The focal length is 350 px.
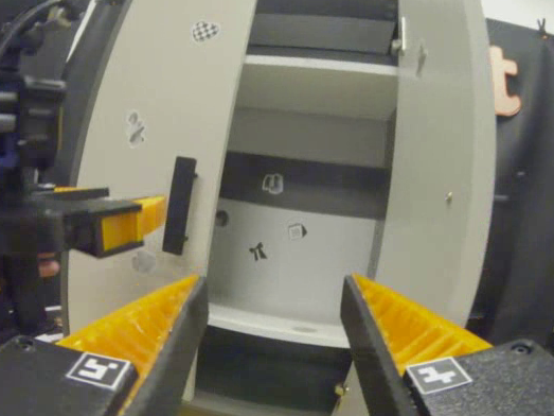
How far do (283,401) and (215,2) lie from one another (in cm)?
92.4

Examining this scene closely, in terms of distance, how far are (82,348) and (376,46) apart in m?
0.711

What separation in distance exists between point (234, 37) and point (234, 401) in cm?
82.5

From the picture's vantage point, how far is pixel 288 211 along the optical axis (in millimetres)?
758

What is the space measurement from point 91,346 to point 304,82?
20.50 inches

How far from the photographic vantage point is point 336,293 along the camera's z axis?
2.433 feet

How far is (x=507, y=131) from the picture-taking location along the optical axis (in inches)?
34.30

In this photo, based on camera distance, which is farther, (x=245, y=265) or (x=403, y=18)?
(x=245, y=265)

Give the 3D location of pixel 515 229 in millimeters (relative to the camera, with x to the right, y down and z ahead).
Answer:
(735, 114, 874)

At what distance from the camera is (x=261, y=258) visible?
30.56 inches

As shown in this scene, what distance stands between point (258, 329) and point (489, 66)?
451 mm

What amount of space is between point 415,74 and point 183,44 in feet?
1.176

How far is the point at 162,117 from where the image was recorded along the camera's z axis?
0.468 meters

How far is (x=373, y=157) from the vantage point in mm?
707

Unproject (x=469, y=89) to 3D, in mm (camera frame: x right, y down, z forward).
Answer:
(126, -81, 181)

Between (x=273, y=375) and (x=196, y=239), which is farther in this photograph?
(x=273, y=375)

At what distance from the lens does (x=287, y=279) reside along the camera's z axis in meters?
0.764

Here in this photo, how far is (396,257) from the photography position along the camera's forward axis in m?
0.347

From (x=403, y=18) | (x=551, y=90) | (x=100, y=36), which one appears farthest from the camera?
(x=100, y=36)

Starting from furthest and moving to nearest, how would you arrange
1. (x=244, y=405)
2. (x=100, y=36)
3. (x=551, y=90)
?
(x=100, y=36) > (x=551, y=90) > (x=244, y=405)

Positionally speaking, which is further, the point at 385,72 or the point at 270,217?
the point at 270,217

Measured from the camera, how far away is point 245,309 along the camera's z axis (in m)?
0.786

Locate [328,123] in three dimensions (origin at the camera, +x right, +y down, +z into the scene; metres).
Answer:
(0.116, -0.209, 0.722)
